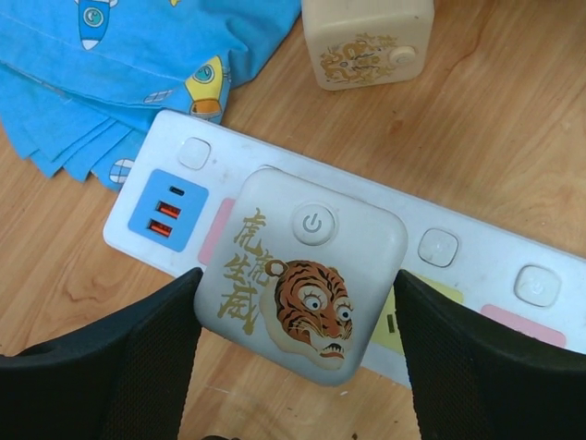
For someone facing the camera, would it be right to tell them the plug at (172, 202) is on their right compared to the white glossy cube adapter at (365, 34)? Answer: yes
Cropping slivers off the image's upper edge, which object is lost sooner, the white glossy cube adapter or the plug? Answer: the white glossy cube adapter
Measured horizontally, which side edge of the photo is a longer distance from the plug: right or left? Answer: right
